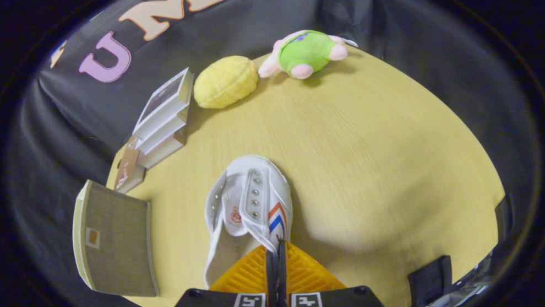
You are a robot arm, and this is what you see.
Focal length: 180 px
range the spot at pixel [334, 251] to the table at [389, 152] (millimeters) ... 163
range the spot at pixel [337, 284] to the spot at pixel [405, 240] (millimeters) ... 138
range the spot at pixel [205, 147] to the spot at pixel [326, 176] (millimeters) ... 262
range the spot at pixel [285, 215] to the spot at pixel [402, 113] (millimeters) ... 251
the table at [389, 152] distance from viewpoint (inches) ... 8
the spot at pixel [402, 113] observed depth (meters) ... 0.23
